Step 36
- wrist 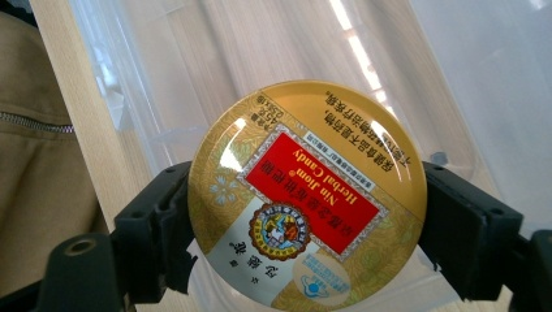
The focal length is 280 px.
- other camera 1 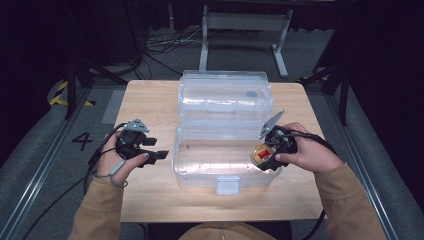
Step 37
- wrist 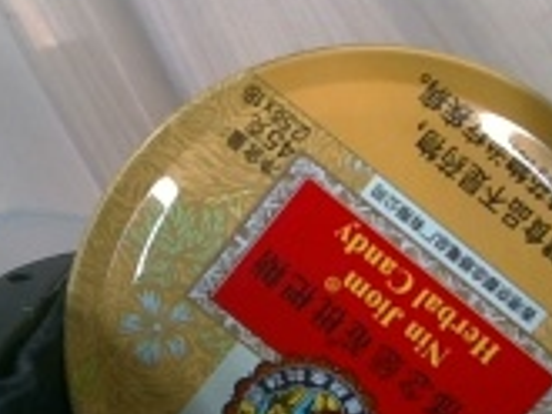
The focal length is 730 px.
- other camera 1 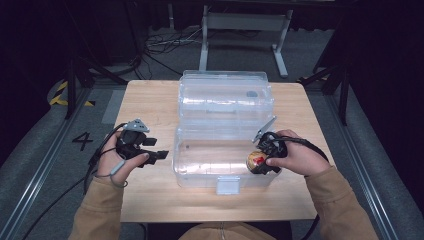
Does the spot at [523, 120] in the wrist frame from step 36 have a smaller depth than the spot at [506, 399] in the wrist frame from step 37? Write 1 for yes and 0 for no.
0
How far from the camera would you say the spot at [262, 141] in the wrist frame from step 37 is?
~73mm.
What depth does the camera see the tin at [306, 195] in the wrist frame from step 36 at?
~73mm.
